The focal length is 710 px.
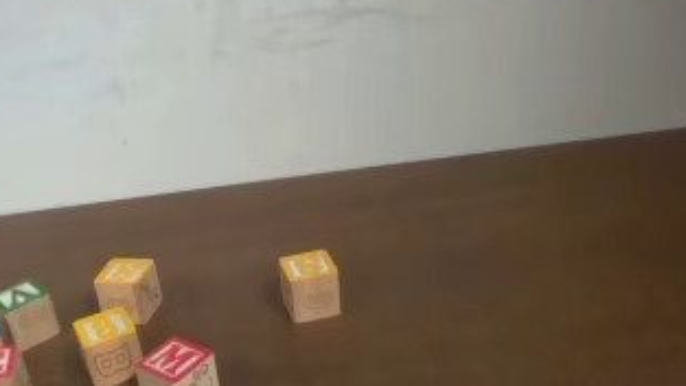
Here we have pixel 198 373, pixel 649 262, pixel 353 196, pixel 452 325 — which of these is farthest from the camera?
pixel 353 196

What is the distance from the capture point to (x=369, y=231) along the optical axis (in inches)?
21.10

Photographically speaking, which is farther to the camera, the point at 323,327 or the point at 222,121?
the point at 222,121

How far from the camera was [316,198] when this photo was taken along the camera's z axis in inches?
23.42

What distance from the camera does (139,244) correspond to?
53.7 cm

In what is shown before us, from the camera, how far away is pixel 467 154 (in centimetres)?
65.7

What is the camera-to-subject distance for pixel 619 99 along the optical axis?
0.663 m

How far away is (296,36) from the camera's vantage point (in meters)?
0.587

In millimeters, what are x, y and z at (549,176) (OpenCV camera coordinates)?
(164, -12, 607)

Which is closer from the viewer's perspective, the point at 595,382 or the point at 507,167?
the point at 595,382

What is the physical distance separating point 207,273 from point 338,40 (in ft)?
0.738

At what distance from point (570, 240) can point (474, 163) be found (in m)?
0.152

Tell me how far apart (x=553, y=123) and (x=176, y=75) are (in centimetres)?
33.1

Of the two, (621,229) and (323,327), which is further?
(621,229)

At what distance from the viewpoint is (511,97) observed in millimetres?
643

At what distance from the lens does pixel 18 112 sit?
56.8 cm

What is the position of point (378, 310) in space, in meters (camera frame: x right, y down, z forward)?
(0.020, 0.073, 0.440)

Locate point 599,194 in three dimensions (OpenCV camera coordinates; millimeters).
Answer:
(191, 3, 571)

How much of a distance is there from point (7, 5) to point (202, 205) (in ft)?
0.717

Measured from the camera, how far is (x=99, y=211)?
1.961ft

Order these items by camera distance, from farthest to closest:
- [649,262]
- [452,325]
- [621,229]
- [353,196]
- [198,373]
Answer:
[353,196], [621,229], [649,262], [452,325], [198,373]

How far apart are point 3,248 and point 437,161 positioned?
376 mm

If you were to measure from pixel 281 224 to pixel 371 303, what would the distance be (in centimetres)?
13.1
